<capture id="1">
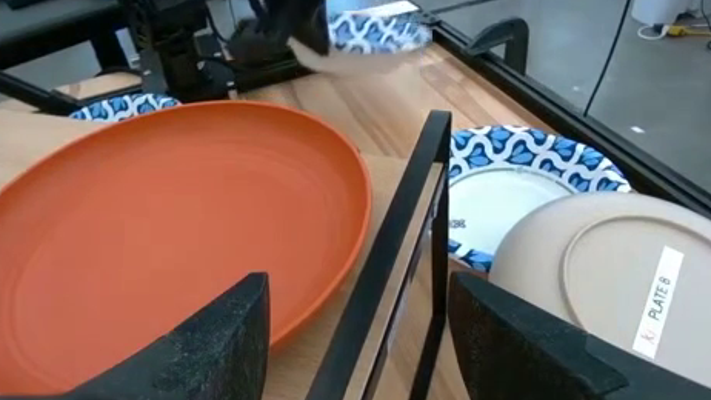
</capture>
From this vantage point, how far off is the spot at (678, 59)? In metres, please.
2.37 meters.
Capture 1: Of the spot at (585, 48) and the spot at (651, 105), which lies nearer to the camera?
The spot at (651, 105).
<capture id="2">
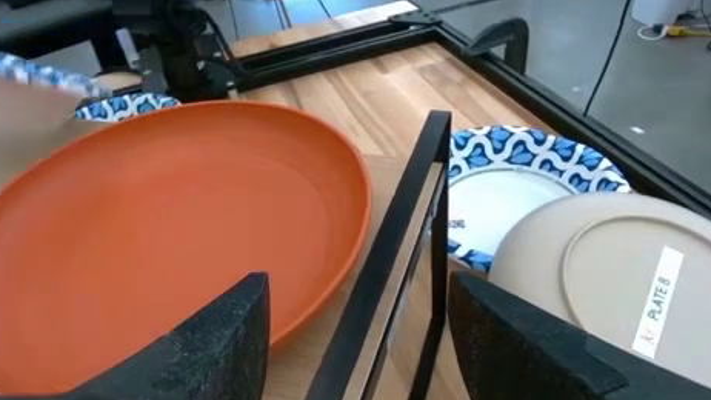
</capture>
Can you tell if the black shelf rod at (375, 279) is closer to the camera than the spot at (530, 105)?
Yes.
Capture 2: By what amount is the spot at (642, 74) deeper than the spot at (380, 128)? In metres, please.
1.72 meters.
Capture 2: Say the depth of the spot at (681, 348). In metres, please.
0.30 meters.
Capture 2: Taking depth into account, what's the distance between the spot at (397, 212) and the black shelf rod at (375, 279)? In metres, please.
0.04 meters.
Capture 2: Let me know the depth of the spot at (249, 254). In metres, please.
0.23 meters.
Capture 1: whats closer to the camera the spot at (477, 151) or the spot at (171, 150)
The spot at (171, 150).
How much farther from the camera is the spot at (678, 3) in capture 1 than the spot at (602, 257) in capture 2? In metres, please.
2.19 meters.
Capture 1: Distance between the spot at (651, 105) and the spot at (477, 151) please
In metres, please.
1.97 meters.
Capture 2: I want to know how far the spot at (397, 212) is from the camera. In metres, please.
0.21 meters.
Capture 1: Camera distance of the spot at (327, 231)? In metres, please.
0.23 meters.
